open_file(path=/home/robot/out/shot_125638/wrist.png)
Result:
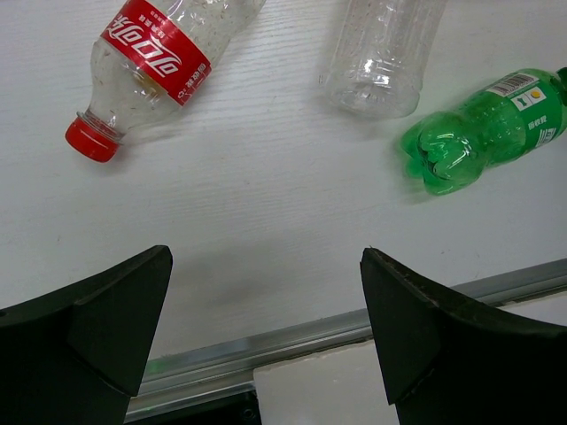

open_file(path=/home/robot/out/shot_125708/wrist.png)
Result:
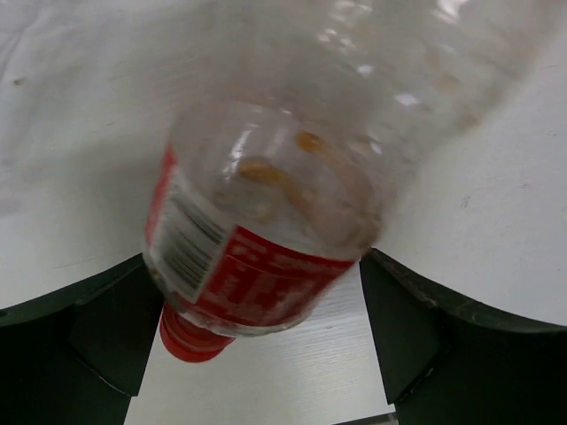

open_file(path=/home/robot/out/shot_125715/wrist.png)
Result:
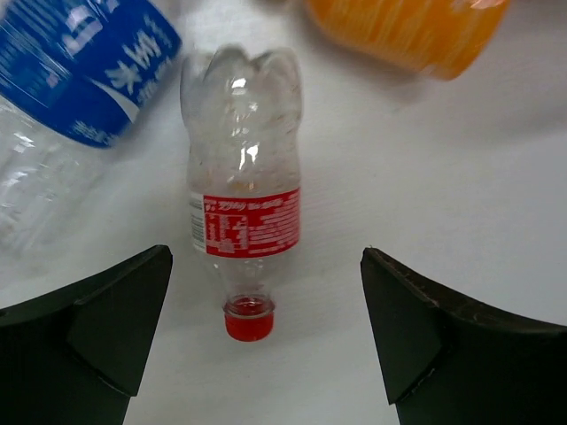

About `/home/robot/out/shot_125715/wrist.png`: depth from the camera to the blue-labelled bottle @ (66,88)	14 centimetres.
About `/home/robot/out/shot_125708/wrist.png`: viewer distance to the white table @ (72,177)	13 centimetres.
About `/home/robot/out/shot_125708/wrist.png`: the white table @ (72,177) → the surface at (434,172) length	14 centimetres.
